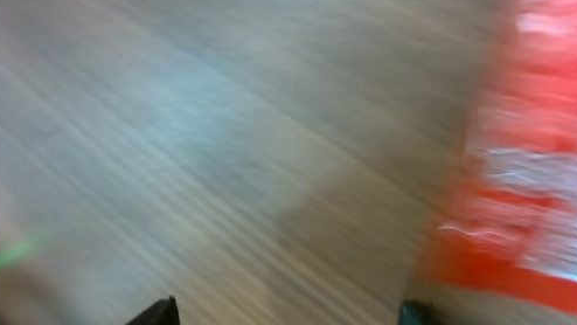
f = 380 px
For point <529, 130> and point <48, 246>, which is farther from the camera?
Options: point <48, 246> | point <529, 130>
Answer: point <48, 246>
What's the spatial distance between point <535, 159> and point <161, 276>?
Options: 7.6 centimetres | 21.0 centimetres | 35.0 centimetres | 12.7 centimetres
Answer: 12.7 centimetres
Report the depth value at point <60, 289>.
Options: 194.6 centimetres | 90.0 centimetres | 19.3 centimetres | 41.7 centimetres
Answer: 19.3 centimetres
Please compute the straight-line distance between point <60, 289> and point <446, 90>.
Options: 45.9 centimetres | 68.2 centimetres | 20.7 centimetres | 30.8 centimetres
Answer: 20.7 centimetres
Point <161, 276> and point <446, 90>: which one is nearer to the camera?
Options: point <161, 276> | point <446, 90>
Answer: point <446, 90>
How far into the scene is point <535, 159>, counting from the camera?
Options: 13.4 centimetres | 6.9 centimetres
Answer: 6.9 centimetres
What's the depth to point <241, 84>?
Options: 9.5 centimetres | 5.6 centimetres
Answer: 9.5 centimetres
